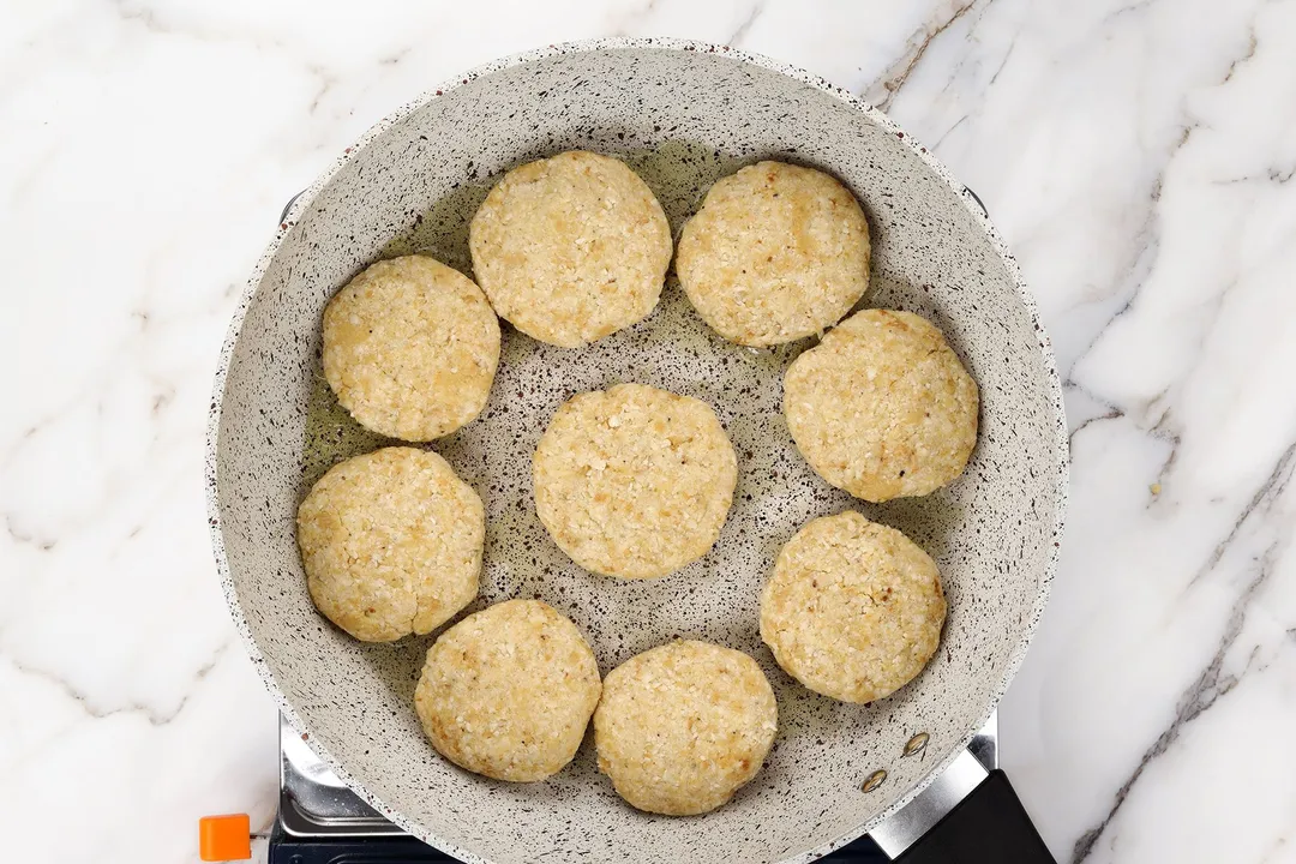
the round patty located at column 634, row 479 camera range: 52.9 centimetres
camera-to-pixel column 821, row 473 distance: 53.2 centimetres
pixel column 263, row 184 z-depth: 55.4 centimetres
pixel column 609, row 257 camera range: 52.2 centimetres
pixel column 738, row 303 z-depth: 52.8 centimetres
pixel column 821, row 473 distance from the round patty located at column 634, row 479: 6.0 centimetres
